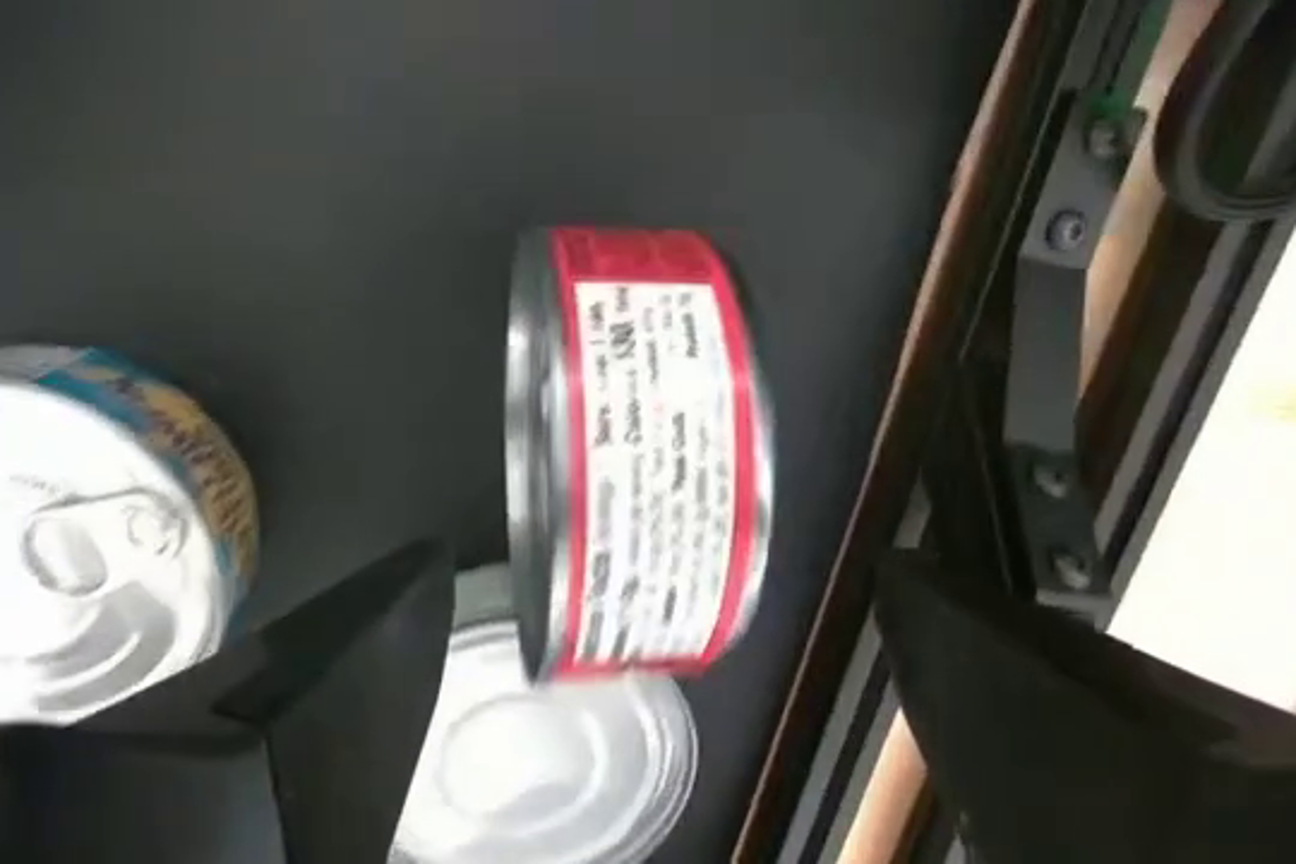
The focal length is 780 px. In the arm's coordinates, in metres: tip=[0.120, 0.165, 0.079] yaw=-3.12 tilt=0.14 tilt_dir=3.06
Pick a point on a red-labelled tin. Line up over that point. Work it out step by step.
Red-labelled tin: at (632, 457)
Going straight down, the gripper lands at: (670, 561)
Gap right in the image ≈ -0.006 m
Gap up in the image ≈ 0.015 m
Image right, in the arm's axes = (cos(yaw), sin(yaw)) = (cos(-3.12), sin(-3.12)) = (-1.000, -0.022)
Image up, in the arm's axes = (-sin(yaw), cos(yaw)) = (0.022, -1.000)
Move = gap right × image right + gap up × image up = -0.006 × (-1.000, -0.022) + 0.015 × (0.022, -1.000) = (0.006, -0.015) m
Target = tip + move = (0.120, 0.165) + (0.006, -0.015) = (0.126, 0.150) m
Distance to move = √(0.006² + (-0.015)²) = 0.016 m
Lined up before moving (within 0.02 m)? 0.016 < 0.02, so yes
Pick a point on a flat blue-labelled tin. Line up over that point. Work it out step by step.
Flat blue-labelled tin: at (34, 543)
Going straight down, the gripper lands at: (670, 561)
Gap right in the image ≈ -0.116 m
Gap up in the image ≈ -0.018 m (measured parallel to the ground, though from here the point appears above the landing spot)
Image right, in the arm's axes = (cos(yaw), sin(yaw)) = (cos(-3.12), sin(-3.12)) = (-1.000, -0.022)
Image up, in the arm's axes = (-sin(yaw), cos(yaw)) = (0.022, -1.000)
Move = gap right × image right + gap up × image up = -0.116 × (-1.000, -0.022) + (-0.018) × (0.022, -1.000) = (0.116, 0.021) m
Target = tip + move = (0.120, 0.165) + (0.116, 0.021) = (0.236, 0.186) m
Distance to move = √(0.116² + 0.021²) = 0.118 m
Lined up before moving (within 0.02 m)? 0.118 ≥ 0.02, so no
